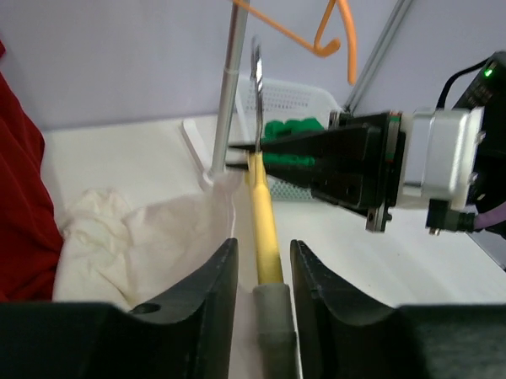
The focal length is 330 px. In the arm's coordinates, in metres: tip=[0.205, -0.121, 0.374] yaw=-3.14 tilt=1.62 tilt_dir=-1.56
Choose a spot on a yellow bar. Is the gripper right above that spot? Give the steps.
Yellow bar: at (268, 258)
Where the gripper would land: (265, 249)
Offset right in the picture: about 0.001 m
Offset up in the picture: about -0.005 m
Picture right, in the arm's axes = (cos(yaw), sin(yaw)) = (cos(-3.14), sin(-3.14)) = (-1.000, -0.002)
Picture up, in the arm's axes = (-sin(yaw), cos(yaw)) = (0.002, -1.000)
Move = offset right * picture right + offset up * picture up = 0.001 * (-1.000, -0.002) + (-0.005) * (0.002, -1.000) = (-0.001, 0.005) m
Target = tip + move = (0.205, -0.121) + (-0.001, 0.005) = (0.204, -0.116) m
Distance to move = sqrt((-0.001)^2 + 0.005^2) = 0.005 m
Lined up (within 0.02 m)? 0.005 < 0.02, so yes
